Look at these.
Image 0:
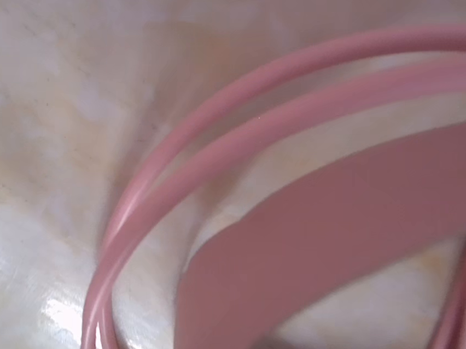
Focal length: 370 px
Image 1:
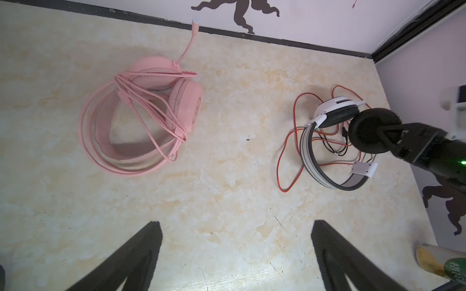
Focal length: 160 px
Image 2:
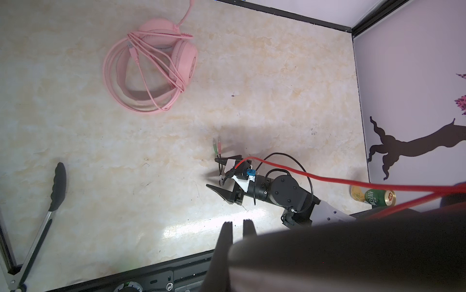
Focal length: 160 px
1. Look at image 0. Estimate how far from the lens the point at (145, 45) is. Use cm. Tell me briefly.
I'd estimate 10.3 cm.
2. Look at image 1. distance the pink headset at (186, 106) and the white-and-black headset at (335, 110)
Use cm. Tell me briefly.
34.0 cm or so.
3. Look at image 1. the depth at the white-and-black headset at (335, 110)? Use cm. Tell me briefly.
Close to 38.8 cm.
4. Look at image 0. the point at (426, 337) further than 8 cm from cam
yes
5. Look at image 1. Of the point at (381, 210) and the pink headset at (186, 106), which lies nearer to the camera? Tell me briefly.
It looks like the pink headset at (186, 106) is nearer.
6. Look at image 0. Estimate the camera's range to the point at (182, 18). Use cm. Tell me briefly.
The depth is 10.4 cm.
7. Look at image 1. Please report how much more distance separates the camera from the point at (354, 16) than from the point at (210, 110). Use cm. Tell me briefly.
Close to 12.8 cm.
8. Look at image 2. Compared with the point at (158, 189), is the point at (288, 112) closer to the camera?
no
